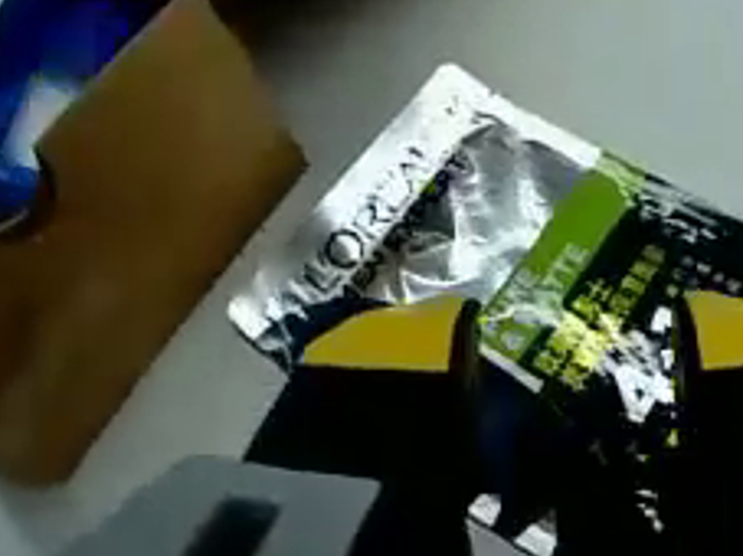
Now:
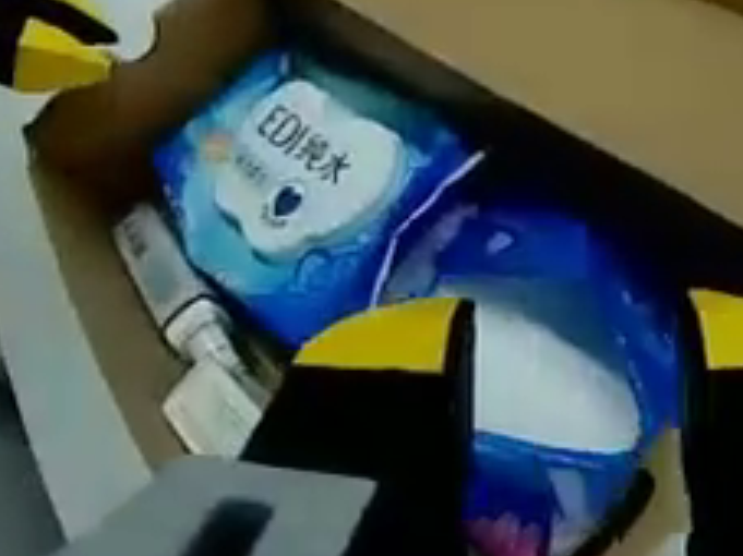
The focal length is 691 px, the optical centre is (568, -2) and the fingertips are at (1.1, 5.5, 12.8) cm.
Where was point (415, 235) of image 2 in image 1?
[9, 23]
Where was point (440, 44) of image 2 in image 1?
out of view
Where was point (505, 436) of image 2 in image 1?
[10, 162]
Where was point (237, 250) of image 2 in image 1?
out of view
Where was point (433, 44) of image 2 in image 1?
out of view
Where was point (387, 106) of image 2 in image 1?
out of view
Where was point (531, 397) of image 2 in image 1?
[30, 131]
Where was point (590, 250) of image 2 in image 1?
[105, 19]
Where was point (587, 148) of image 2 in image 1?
out of view
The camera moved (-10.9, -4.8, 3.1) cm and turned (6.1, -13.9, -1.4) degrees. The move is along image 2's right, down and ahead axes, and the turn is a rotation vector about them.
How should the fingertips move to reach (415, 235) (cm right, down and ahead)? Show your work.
Same point in image 1: (9, 23)
Lens distortion: too large to triangulate
Estimated depth ≈ 21.9 cm
Right of the camera ≈ -5.2 cm
Down from the camera ≈ 8.0 cm
Offset = (right, down, depth) - fingertips = (-5.2, 8.0, 21.9) - (1.1, 5.5, 12.8) = (-6.3, 2.5, 9.1) cm
Between the fingers? no
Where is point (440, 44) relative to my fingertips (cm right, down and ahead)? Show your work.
Same point in image 1: out of view, so can't triangulate
Estimated depth ≈ 23.8 cm
Right of the camera = (x - centre x) * depth / focal length = (440 - 568) * 23.8 / 691 = -4.4 cm
Down from the camera = (y - centre y) * depth / focal length = (44 - (-2)) * 23.8 / 691 = 1.6 cm
Offset = (right, down, depth) - fingertips = (-4.4, 1.6, 23.8) - (1.1, 5.5, 12.8) = (-5.5, -3.9, 11.0) cm
Between the fingers? no
